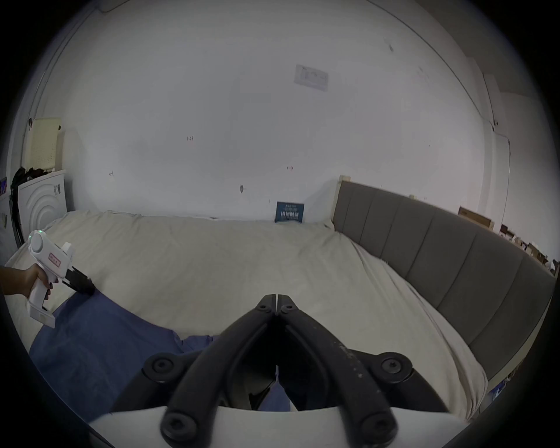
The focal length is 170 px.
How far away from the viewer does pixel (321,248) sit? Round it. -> 68 cm
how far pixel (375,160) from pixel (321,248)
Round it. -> 85 cm
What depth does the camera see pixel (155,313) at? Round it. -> 26 cm
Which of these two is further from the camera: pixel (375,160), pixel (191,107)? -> pixel (375,160)
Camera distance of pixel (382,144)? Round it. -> 100 cm
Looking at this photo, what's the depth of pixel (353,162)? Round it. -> 101 cm
